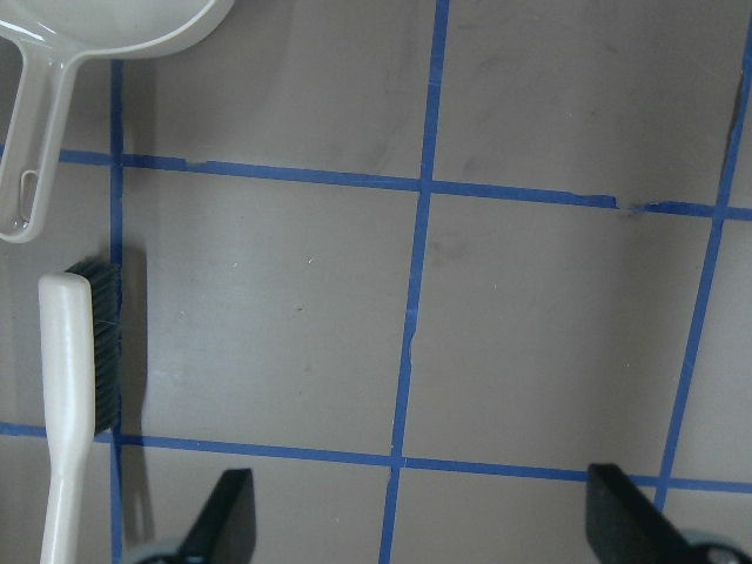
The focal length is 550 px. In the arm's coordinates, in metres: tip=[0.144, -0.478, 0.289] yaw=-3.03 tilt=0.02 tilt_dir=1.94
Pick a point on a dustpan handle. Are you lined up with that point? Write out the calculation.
Dustpan handle: pixel (45, 88)
Spot straight below the gripper: (394, 309)
Gap right in the image ≈ -0.221 m
Gap up in the image ≈ 0.165 m
Image right, in the arm's axes = (cos(yaw), sin(yaw)) = (cos(-3.03), sin(-3.03)) = (-0.994, -0.111)
Image up, in the arm's axes = (-sin(yaw), cos(yaw)) = (0.111, -0.994)
Move = gap right · image right + gap up · image up = -0.221 · (-0.994, -0.111) + 0.165 · (0.111, -0.994) = (0.238, -0.139) m
Target = tip + move = (0.144, -0.478) + (0.238, -0.139) = (0.382, -0.617) m
Length of the move = √(0.238² + (-0.139)²) = 0.276 m
Lined up (within 0.02 m)? 0.276 ≥ 0.02, so no
